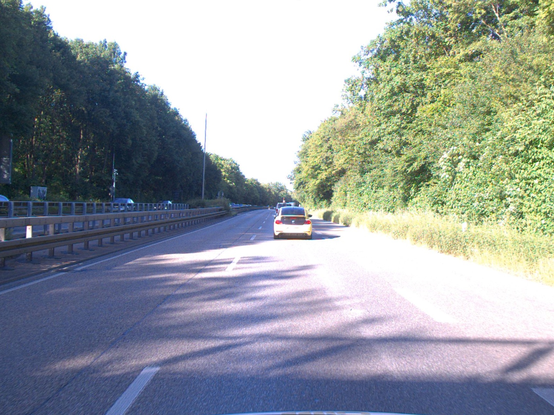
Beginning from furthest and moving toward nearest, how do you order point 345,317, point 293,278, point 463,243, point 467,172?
point 467,172, point 463,243, point 293,278, point 345,317

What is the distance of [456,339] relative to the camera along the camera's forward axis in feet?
21.3

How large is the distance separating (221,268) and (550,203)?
978cm

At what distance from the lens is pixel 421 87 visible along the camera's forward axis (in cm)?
4037

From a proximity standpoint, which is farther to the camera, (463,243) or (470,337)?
(463,243)

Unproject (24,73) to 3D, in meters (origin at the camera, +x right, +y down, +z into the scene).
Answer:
(-17.74, -8.99, 39.85)

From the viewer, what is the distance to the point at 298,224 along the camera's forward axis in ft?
80.5

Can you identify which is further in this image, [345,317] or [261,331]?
[345,317]

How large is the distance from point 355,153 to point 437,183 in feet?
65.5

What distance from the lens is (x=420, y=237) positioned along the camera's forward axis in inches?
887

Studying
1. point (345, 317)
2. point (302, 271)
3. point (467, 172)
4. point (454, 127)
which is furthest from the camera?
point (454, 127)

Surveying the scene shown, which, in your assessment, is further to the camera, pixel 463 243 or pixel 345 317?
pixel 463 243

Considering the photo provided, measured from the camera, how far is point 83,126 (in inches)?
2720

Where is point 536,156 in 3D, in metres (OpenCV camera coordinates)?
(8.62, -1.62, 18.28)

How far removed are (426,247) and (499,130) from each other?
4.95m

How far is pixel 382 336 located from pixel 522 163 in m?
14.4

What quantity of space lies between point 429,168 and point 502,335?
1184 inches

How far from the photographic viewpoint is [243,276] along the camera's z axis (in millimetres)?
12068

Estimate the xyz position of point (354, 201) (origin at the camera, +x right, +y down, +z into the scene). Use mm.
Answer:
(9375, -739, 67529)

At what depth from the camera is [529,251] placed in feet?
43.4

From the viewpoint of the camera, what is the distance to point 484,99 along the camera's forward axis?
2547 centimetres

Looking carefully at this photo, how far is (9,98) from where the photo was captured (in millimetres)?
42315

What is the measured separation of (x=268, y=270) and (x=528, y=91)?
12.5 metres
